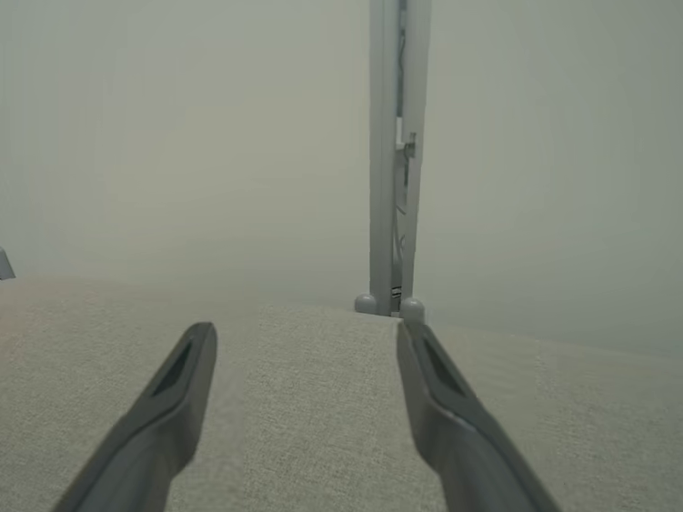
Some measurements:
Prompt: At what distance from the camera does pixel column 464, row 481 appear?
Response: 7.0 centimeters.

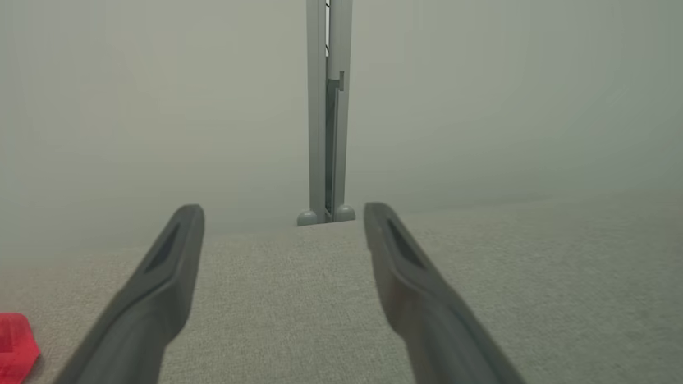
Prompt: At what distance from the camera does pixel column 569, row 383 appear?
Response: 28.0 centimeters.

